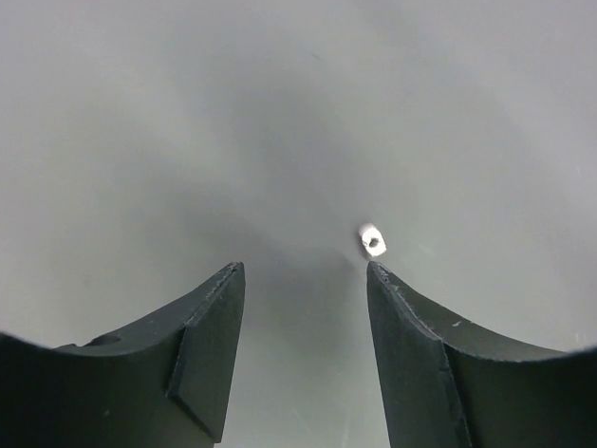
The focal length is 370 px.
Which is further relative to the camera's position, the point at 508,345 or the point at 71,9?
the point at 71,9

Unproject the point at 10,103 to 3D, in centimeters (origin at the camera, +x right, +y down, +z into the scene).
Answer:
(-12.4, -5.2, 15.9)

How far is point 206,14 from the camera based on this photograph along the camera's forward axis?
161 mm

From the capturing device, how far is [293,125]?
161 millimetres

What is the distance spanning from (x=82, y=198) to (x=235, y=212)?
67mm

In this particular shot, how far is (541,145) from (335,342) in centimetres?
12.6

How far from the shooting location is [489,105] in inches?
6.39

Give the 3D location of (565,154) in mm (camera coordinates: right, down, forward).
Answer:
(119, -31, 163)

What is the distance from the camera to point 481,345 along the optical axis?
0.226ft

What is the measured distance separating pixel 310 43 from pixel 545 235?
13.4 cm

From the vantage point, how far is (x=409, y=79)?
0.531 feet

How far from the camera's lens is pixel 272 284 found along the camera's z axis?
161mm

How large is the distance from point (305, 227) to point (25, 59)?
141 mm

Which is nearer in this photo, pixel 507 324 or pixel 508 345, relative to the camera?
pixel 508 345

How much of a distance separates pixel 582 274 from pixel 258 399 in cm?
15.4

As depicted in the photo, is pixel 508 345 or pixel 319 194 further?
pixel 319 194

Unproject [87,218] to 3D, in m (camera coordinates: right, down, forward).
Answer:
(-0.091, -0.002, 0.159)

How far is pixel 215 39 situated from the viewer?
161 millimetres

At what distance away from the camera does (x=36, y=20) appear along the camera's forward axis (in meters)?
0.159

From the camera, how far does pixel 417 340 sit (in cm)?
8.2

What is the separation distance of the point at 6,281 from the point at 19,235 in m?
0.020
